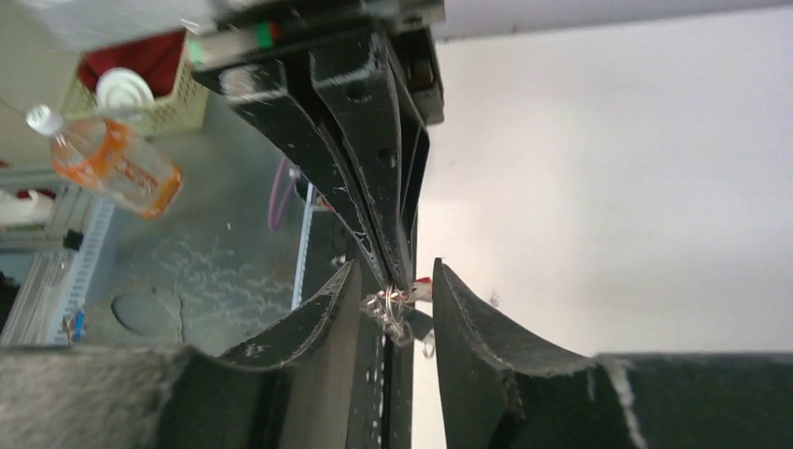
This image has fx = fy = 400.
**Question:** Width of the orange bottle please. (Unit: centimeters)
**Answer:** 9.3

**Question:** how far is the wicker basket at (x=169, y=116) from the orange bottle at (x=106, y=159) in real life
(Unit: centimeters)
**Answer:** 16.8

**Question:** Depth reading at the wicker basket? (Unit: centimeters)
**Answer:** 64.9

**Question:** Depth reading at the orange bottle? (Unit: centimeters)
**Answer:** 50.9

